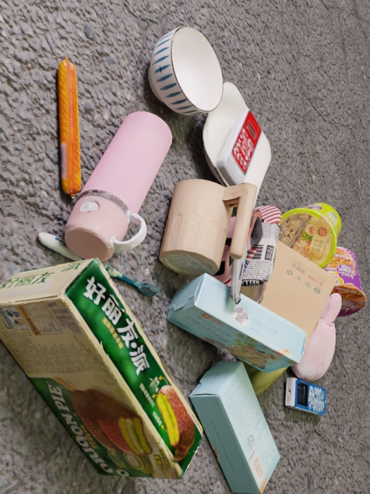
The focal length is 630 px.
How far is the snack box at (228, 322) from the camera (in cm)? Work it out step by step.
Edge pixels: (176, 292), (299, 360)
Actual span: about 18.5 cm
Span in pixels = sqrt((299 - 176)^2 + (360 - 292)^2) = 141 px
Depth = focal length * actual span / span in pixels = 630 * 18.5 / 141 = 82.7 cm
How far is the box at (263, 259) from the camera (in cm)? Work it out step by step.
Edge pixels: (271, 205), (252, 298)
Actual span: about 14.2 cm
Span in pixels = sqrt((271 - 252)^2 + (298 - 205)^2) = 95 px
Depth = focal length * actual span / span in pixels = 630 * 14.2 / 95 = 94.2 cm
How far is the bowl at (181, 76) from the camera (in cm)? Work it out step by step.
Edge pixels: (185, 26), (186, 115)
Actual span: about 12.1 cm
Span in pixels = sqrt((186 - 185)^2 + (115 - 26)^2) = 89 px
Depth = focal length * actual span / span in pixels = 630 * 12.1 / 89 = 85.7 cm
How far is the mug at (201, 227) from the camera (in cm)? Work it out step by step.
Edge pixels: (164, 227), (249, 227)
Actual span: about 10.9 cm
Span in pixels = 249 - 164 = 85 px
Depth = focal length * actual span / span in pixels = 630 * 10.9 / 85 = 80.8 cm
